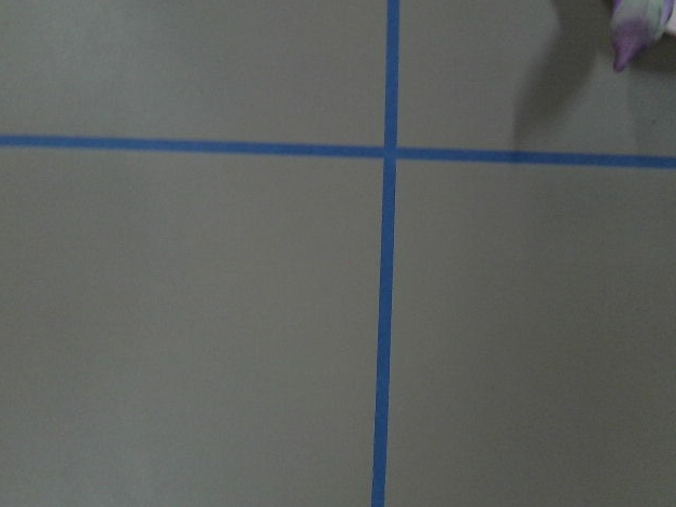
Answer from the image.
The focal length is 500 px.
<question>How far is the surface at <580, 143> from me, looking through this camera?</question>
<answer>~0.392 m</answer>
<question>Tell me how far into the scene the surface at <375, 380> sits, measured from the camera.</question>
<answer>~0.382 m</answer>
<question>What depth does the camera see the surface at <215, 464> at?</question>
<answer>~0.380 m</answer>
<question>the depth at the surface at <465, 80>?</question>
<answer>~0.398 m</answer>
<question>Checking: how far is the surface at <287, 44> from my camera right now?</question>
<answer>~0.403 m</answer>
